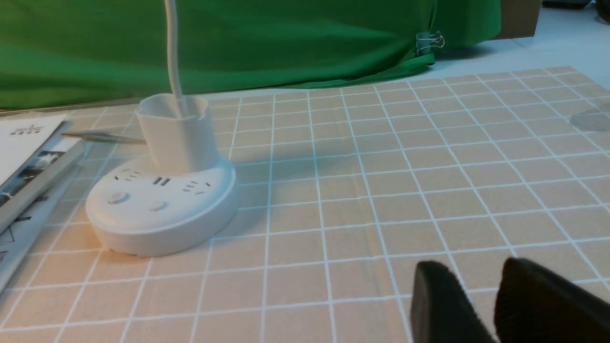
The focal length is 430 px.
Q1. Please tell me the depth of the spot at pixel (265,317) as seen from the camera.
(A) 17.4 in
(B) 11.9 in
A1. B

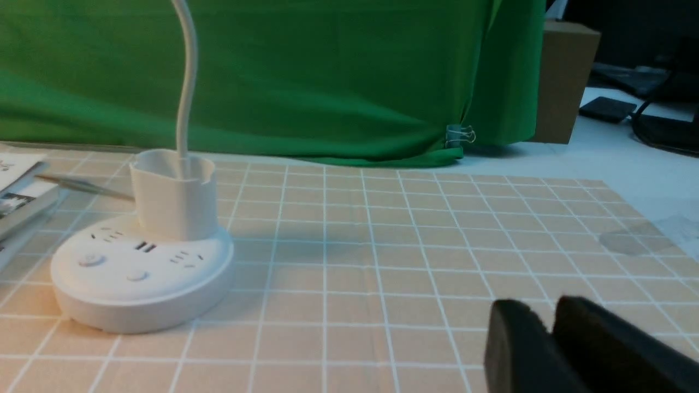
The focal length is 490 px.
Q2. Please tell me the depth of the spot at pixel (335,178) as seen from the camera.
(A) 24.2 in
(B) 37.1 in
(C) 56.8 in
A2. A

